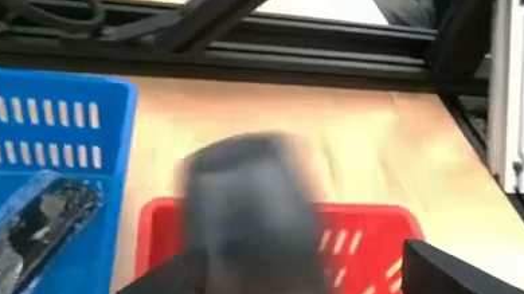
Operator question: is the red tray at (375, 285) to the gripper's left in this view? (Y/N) N
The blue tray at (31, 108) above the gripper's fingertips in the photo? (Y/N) Y.
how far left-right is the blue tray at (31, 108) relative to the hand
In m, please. About 0.119 m left.
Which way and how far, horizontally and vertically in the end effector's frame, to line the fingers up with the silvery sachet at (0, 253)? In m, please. Move 0.125 m left and 0.039 m down.
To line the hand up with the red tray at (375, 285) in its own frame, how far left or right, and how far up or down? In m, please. It's 0.039 m right and 0.054 m down.
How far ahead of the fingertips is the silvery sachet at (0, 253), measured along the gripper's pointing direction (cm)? The silvery sachet at (0, 253) is 7.0 cm ahead.
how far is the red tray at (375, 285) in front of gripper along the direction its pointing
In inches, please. Approx. 2.7 in.
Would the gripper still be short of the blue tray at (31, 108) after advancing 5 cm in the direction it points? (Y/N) Y
